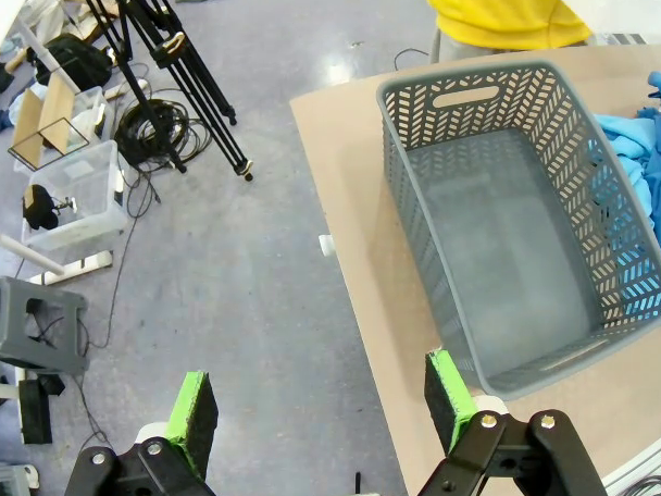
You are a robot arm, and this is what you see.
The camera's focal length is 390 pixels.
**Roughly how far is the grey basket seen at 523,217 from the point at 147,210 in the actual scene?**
146.3 centimetres

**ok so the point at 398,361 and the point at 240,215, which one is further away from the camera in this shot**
The point at 240,215

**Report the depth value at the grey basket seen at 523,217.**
42.7 centimetres

